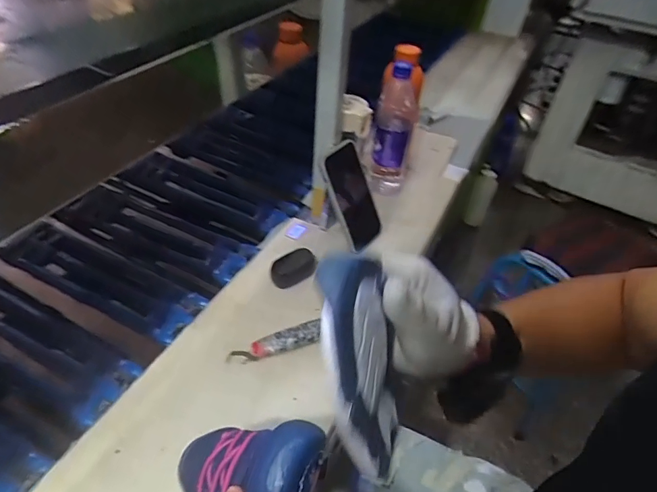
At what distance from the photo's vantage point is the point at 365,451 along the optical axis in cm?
34.6

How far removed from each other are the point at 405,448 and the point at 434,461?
0.04m

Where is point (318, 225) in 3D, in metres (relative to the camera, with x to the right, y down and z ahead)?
(-0.016, -0.034, 0.735)

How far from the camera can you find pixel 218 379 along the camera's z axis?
20.64 inches

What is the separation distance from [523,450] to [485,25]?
147.7cm

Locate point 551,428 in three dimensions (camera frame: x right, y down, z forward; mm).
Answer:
(607, 497, 1209)

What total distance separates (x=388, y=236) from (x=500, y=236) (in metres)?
1.39

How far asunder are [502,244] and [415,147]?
126.8 centimetres

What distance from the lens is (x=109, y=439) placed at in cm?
46.5

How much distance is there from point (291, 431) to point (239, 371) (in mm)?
265

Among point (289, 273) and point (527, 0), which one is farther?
point (527, 0)

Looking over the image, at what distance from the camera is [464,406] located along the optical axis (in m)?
0.41

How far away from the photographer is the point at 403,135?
2.452ft

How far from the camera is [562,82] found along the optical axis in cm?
183.5

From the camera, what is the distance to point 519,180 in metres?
2.06

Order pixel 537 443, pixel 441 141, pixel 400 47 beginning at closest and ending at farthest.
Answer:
pixel 400 47 → pixel 441 141 → pixel 537 443

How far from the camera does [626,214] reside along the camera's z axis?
1914mm

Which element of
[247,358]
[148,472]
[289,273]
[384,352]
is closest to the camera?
[384,352]

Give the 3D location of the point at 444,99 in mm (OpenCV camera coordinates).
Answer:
(282, -355, 1076)

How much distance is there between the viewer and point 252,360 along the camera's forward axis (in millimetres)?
545

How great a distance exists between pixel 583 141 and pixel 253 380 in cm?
186.6

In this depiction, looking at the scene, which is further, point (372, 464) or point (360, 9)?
point (360, 9)

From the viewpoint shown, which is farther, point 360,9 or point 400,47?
point 360,9
